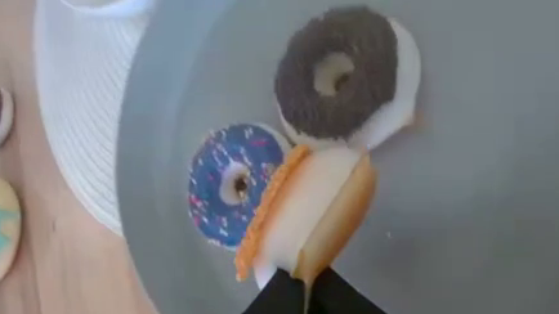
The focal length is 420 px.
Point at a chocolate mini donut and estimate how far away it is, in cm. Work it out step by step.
Pixel: (348, 79)
Edges: (276, 77), (419, 77)
Apparent size = 419 - 276 = 143 px
Physical size: about 4.9 cm
Distance from the camera = focal length * physical size / apparent size = 420 * 4.9 / 143 = 14.4 cm
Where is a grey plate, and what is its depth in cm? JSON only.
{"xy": [519, 182], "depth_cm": 12.0}
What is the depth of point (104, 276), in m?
0.237
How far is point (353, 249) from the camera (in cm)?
14.7
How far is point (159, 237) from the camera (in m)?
0.193
